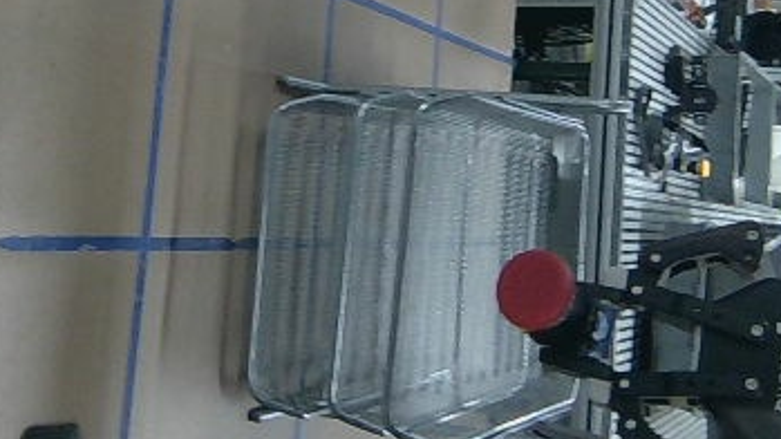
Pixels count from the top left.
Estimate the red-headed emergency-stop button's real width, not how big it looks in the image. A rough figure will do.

5cm

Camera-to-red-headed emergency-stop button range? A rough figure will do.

60cm

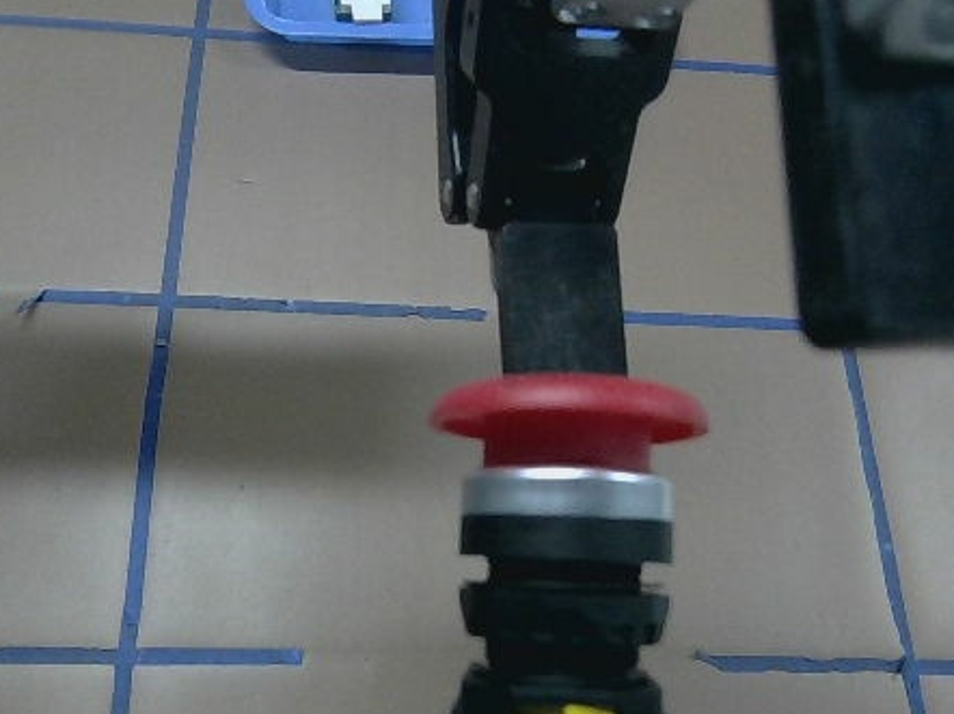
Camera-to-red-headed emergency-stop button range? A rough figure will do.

14cm

